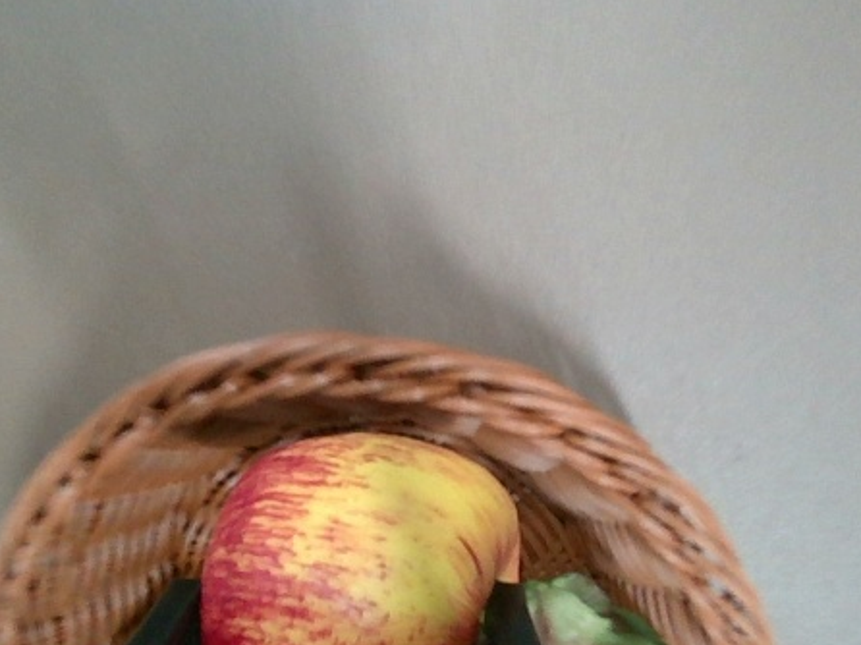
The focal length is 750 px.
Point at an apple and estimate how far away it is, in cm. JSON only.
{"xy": [358, 553], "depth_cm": 12.6}
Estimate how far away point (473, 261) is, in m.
0.25
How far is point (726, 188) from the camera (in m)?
0.24
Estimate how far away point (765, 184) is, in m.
0.24
